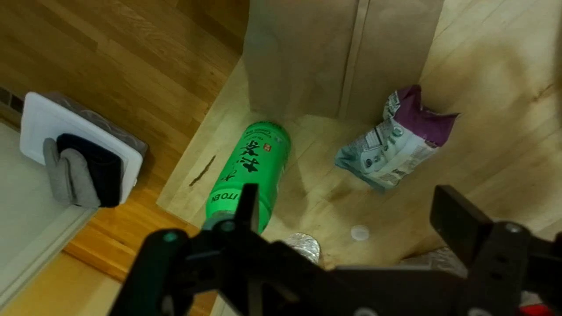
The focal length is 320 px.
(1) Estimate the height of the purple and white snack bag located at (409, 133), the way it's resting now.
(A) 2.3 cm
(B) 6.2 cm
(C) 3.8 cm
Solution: (B)
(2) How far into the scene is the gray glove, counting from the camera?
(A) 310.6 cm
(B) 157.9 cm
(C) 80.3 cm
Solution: (B)
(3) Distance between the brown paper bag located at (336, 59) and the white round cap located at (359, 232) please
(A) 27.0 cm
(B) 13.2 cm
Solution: (A)
